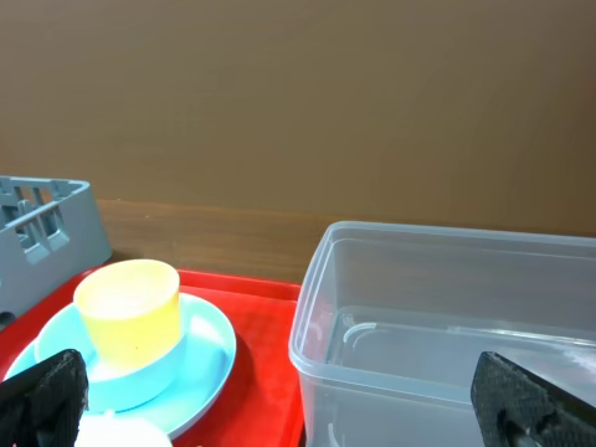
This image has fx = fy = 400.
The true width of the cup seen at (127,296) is 7.2 centimeters.
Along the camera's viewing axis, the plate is 29.3 centimeters out.
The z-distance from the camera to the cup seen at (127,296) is 29.8 centimeters.
